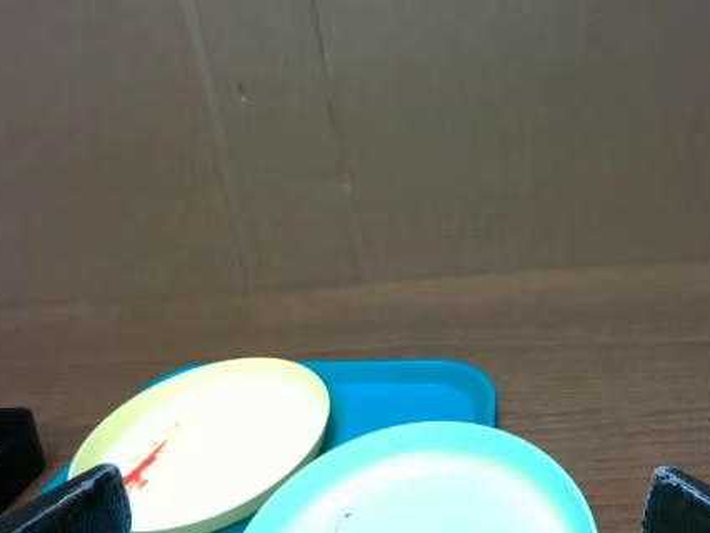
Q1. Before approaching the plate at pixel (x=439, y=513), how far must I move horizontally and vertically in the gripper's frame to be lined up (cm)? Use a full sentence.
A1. To center the plate at pixel (x=439, y=513) on the tool axis, the gripper moves 3.0 cm right and 16.6 cm down.

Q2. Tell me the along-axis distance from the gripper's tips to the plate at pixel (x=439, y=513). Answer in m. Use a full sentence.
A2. Moving straight along its axis, the tool tip reaches the level of the plate at pixel (x=439, y=513) after 0.155 m.

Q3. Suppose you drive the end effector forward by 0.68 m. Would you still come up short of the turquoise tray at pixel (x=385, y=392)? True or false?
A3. false

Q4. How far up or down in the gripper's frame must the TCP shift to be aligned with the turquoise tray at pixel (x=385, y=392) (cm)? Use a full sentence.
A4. The gripper's vertical error to the turquoise tray at pixel (x=385, y=392), expressed in its own frame, is 17.5 cm down.

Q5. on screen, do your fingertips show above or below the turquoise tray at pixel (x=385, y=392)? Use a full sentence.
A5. The fingertips appear below the turquoise tray at pixel (x=385, y=392) in the image.

